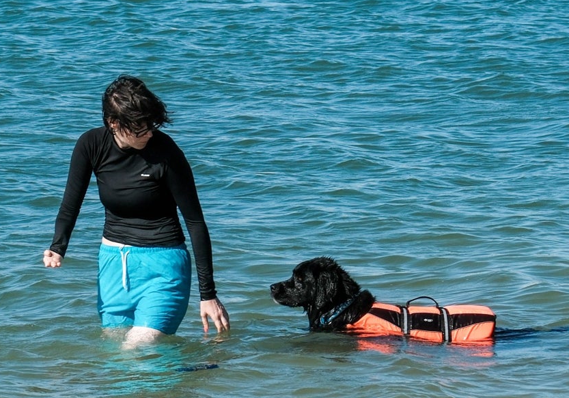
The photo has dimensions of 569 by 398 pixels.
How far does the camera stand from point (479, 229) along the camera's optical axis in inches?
750

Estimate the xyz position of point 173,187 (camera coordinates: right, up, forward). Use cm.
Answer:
(-60, 6, 1135)

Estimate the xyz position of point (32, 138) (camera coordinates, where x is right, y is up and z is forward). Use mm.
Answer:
(-2999, 715, 25130)

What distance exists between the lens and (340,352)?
44.3 ft

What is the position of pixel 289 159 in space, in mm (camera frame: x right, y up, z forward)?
(53, 442, 23560)

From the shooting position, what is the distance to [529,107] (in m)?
27.5

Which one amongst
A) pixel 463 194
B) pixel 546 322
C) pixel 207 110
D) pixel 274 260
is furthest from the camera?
pixel 207 110

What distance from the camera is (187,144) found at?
2468cm

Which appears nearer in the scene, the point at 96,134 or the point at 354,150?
the point at 96,134

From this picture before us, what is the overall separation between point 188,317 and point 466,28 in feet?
69.6

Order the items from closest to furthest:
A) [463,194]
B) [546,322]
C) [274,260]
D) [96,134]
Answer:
1. [96,134]
2. [546,322]
3. [274,260]
4. [463,194]

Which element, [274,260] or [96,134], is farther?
[274,260]

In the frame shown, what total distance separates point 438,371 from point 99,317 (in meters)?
3.31

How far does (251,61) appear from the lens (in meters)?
32.3

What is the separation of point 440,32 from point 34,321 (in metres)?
21.3

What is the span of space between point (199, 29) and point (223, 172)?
13.8 metres

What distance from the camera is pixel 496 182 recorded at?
21826 millimetres

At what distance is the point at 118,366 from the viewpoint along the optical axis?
12.6 metres

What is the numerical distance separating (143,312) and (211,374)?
0.91 metres

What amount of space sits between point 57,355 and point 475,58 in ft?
63.6

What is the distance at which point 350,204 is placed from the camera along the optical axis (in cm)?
2067

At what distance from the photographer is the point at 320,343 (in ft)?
45.5
